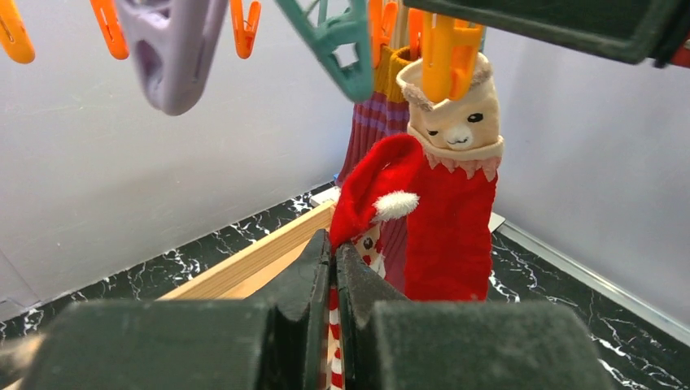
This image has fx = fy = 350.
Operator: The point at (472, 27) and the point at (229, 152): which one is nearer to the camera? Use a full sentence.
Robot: Out of the point at (472, 27) and the point at (229, 152), closest to the camera is the point at (472, 27).
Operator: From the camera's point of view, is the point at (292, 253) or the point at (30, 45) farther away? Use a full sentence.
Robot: Measured from the camera, the farther of the point at (30, 45) and the point at (292, 253) is the point at (292, 253).
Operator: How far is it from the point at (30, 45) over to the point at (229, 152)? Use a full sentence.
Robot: Taking depth into account, the point at (30, 45) and the point at (229, 152) are 0.356 m apart.
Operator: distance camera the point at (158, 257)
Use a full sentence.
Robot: Along the camera's viewing axis, the point at (158, 257) is 0.627 m out.
